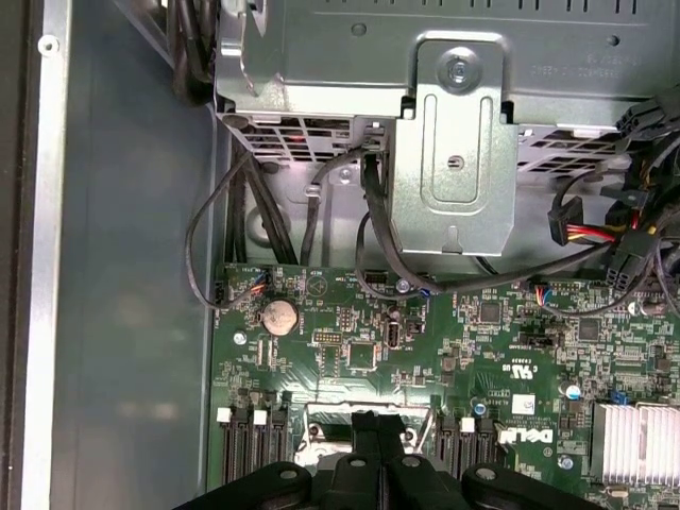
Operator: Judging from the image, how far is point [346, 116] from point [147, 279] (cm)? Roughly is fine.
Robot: around 10 cm
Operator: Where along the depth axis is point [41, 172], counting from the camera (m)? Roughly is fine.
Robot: around 0.10 m
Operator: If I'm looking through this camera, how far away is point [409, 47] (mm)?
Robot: around 165 mm
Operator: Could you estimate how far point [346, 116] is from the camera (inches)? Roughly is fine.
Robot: around 7 in
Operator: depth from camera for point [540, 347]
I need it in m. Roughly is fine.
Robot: around 0.24 m
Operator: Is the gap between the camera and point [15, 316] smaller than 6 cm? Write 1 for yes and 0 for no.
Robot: 0
